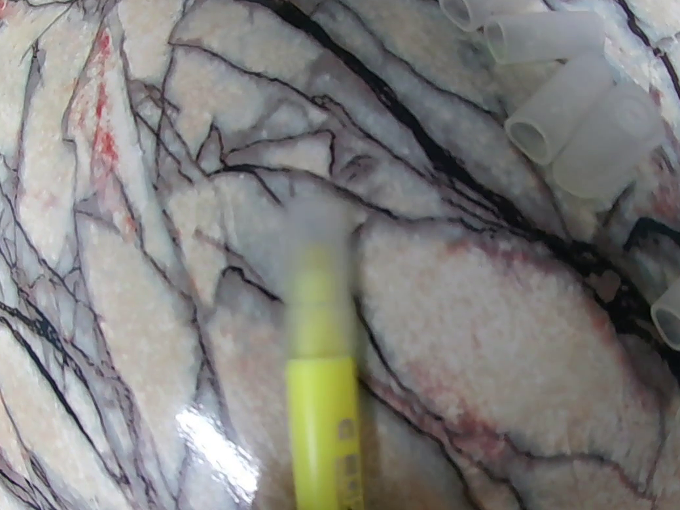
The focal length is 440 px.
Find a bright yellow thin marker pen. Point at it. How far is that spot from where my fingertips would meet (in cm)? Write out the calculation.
Where the fingertips would meet: at (367, 503), depth ≈ 9.0 cm
Bright yellow thin marker pen: at (322, 384), depth ≈ 9.1 cm
Ahead = object depth − fingertip depth = 9.1 − 9.0 = 0.1 cm
Right of the fingertips ≈ -1.0 cm
Down from the fingertips ≈ -2.8 cm
Distance = √(ahead² + right² + down²) = √(0.1² + (-1.0)² + (-2.8)²) = 3.0 cm
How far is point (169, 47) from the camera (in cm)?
12.1
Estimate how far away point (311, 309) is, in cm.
10.5
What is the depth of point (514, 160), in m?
0.106
